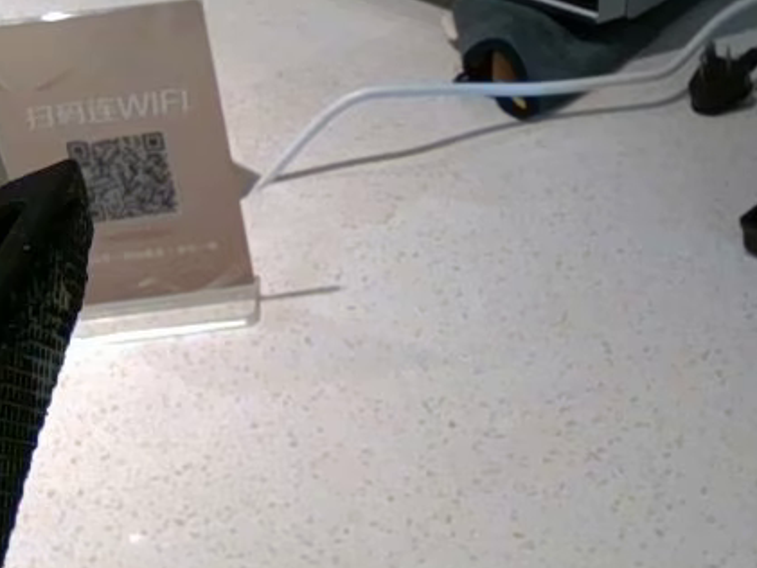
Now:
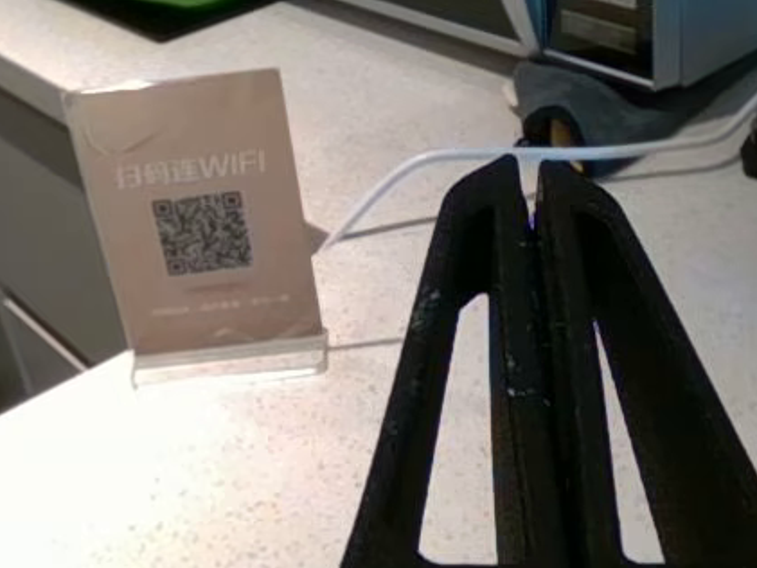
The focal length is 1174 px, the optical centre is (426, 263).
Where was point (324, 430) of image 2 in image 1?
[257, 386]
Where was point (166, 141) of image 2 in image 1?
[80, 78]
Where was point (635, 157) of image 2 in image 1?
[579, 92]
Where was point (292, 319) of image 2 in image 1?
[221, 267]
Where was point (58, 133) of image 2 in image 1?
out of view
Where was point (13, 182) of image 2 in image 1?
out of view
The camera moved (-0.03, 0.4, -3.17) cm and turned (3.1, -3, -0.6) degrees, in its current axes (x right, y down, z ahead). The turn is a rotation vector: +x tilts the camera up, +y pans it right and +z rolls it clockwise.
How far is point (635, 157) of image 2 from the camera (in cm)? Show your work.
Same point in image 1: (579, 92)
Lens distortion: small
Without the rotation = (579, 92) rotated by (-3.1, 3, 0.6) degrees = (642, 157)
Disparity in x = 642 - 635 = 7 px, too small to triangulate
Estimated depth ≈ 75.4 cm
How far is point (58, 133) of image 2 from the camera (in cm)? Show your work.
Same point in image 1: out of view, so can't triangulate
Estimated depth ≈ 107.6 cm
